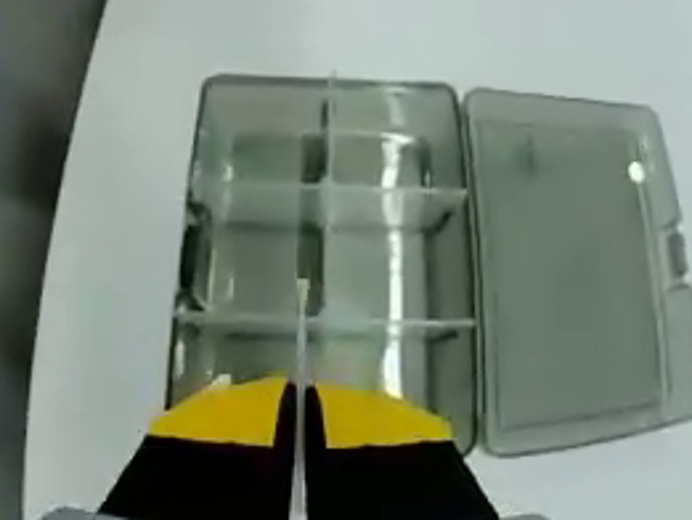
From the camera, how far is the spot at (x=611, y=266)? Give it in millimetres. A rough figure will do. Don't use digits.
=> two hundred forty-seven millimetres
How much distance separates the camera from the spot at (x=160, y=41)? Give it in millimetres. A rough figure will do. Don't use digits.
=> two hundred eighty-nine millimetres
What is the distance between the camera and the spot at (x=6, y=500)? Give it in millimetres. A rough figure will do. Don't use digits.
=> two hundred twenty-five millimetres
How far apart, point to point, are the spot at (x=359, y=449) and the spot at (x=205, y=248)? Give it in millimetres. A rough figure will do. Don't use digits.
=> one hundred seventy-nine millimetres
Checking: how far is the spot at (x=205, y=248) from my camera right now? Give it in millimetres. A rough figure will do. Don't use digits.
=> two hundred fifty-four millimetres
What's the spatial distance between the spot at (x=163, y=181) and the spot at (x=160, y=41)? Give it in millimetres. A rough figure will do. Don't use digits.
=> eighty-nine millimetres
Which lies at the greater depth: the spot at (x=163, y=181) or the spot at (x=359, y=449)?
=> the spot at (x=163, y=181)
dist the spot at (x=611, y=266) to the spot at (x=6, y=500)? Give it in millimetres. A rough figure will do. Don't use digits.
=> three hundred eleven millimetres
